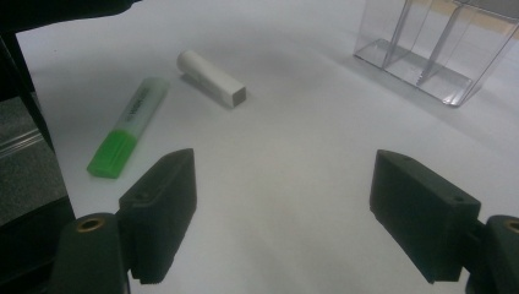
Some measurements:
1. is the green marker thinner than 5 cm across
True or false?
True
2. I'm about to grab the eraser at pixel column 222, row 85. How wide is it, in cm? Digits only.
2.2
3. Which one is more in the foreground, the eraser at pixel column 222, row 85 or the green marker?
green marker
